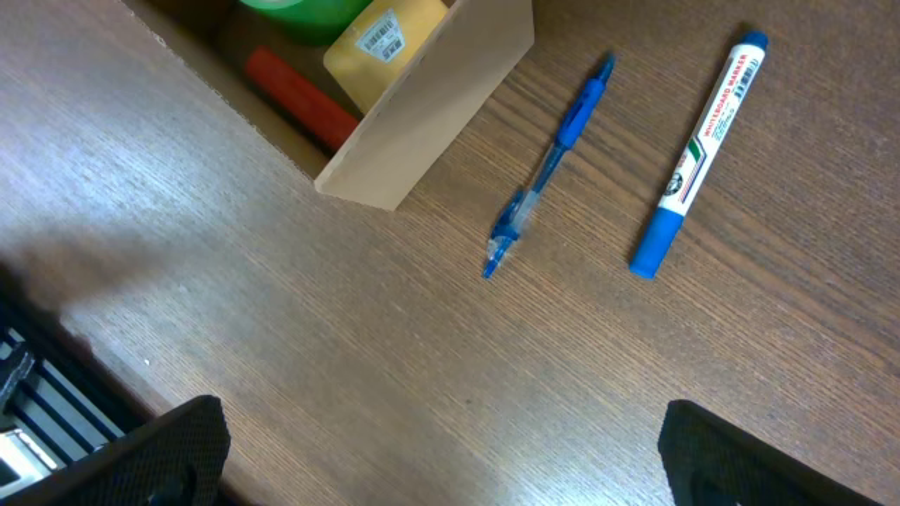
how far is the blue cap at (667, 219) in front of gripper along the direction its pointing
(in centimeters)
about 15.9cm

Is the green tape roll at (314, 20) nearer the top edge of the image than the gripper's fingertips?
yes

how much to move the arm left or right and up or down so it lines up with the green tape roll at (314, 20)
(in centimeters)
left: 8.0cm / up: 8.4cm

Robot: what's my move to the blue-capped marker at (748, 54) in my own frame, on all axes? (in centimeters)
right: 15.6cm / up: 6.7cm / forward: 18.5cm

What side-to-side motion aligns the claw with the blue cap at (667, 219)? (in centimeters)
right: 11.8cm

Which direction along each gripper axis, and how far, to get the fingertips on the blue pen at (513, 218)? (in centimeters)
right: 3.9cm / down: 2.3cm / forward: 18.1cm

